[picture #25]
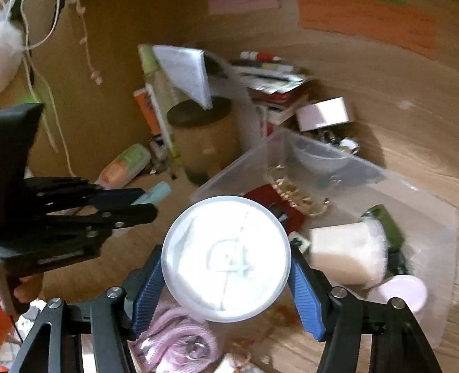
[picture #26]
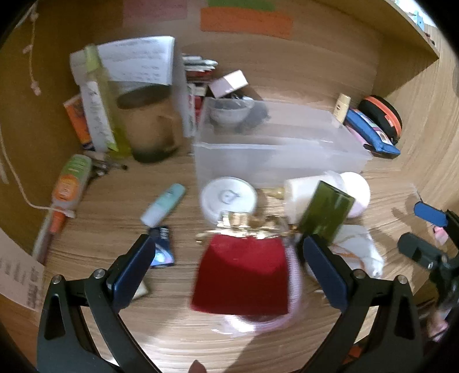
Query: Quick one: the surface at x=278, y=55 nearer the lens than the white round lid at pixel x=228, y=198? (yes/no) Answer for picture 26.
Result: No.
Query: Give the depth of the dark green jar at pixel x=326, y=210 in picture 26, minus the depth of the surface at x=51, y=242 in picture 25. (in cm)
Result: 4.3 cm.
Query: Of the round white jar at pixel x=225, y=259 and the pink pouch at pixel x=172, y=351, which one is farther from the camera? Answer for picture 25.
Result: The pink pouch.
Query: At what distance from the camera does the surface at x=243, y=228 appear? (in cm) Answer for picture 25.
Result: 10.6 cm.
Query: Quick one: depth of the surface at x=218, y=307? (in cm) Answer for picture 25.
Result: 8.6 cm.
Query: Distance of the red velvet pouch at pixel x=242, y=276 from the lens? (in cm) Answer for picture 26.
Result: 13.2 cm.
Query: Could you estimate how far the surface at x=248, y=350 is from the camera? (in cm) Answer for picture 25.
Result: 15.3 cm.
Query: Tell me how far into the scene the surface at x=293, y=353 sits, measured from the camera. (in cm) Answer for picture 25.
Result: 14.5 cm.
